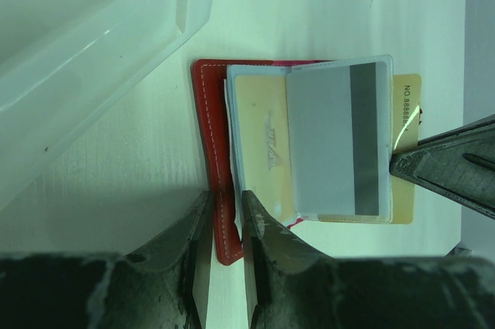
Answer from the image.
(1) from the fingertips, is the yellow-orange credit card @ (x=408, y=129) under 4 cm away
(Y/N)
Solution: N
